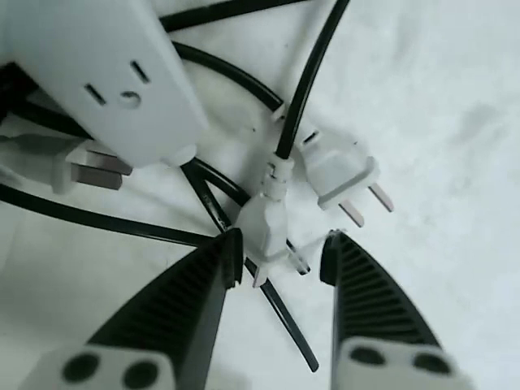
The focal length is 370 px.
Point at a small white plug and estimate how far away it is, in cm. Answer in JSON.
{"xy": [262, 218], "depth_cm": 12.1}
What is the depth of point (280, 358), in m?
0.190
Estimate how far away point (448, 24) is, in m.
0.106
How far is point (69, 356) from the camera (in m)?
0.073
